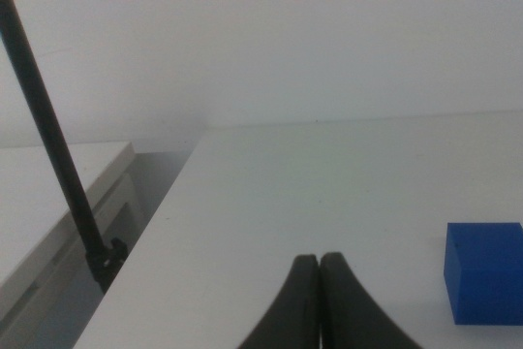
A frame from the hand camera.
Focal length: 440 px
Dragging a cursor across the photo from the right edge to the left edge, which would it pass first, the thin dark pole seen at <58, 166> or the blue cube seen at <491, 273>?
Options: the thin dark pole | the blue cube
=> the blue cube
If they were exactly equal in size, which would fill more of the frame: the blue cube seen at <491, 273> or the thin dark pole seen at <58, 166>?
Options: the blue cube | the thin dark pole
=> the blue cube
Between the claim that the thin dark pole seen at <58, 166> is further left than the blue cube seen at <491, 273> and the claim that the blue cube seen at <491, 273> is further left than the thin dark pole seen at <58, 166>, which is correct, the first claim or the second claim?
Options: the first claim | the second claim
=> the first claim
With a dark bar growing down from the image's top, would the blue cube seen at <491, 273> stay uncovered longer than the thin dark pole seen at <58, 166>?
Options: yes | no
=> yes
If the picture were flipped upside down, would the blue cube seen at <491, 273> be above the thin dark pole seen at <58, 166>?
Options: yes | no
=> yes
